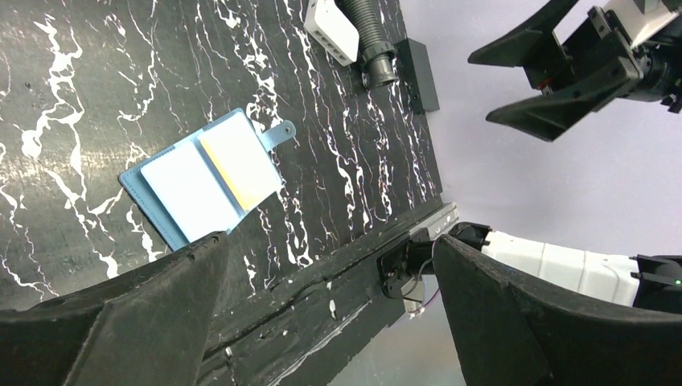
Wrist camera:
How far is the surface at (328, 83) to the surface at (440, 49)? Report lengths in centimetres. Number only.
41.0

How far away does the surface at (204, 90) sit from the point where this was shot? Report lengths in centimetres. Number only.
37.2

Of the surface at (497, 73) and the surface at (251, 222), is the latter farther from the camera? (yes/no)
no

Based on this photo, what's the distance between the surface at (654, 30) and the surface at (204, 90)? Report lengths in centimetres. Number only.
43.6

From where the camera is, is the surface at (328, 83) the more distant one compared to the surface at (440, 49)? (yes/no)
no

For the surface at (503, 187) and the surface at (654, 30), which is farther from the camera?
surface at (503, 187)

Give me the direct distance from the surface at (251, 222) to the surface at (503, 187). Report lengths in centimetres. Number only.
63.6

